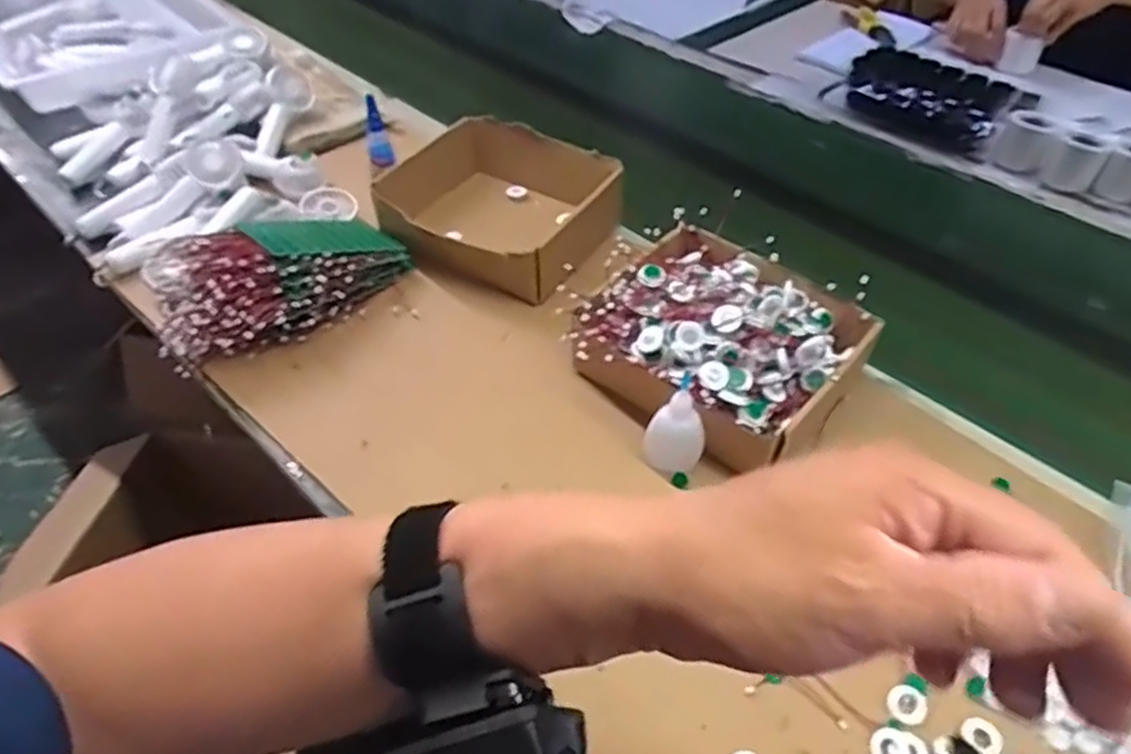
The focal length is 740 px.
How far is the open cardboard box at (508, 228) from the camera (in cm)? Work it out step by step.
Edges: (405, 160), (603, 244)
True size ≈ 22.9 cm
Size in the image = sqrt((603 - 405)^2 + (244 - 160)^2) = 215 px
Depth = focal length * true size / size in the image = 740 * 22.9 / 215 = 78.8 cm
